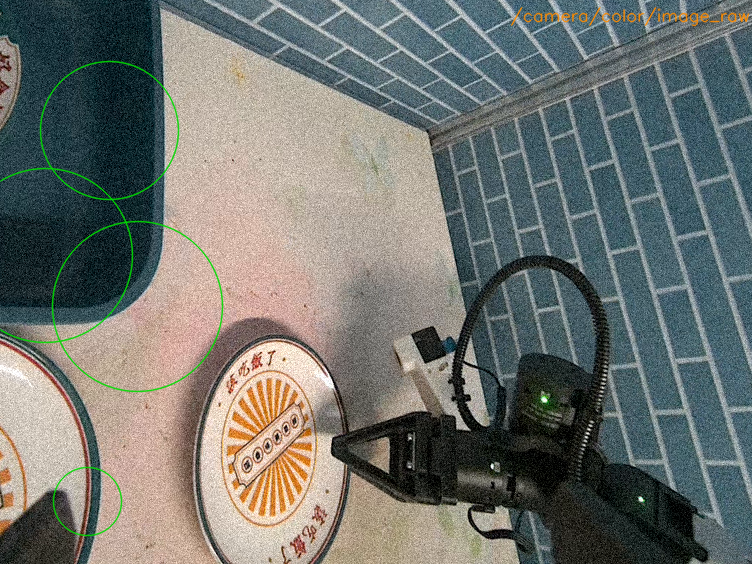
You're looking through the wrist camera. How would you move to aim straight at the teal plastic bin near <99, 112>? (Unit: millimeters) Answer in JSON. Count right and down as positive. {"right_mm": -146, "down_mm": 0}
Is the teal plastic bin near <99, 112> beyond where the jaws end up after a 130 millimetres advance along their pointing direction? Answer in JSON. {"estimate": true}
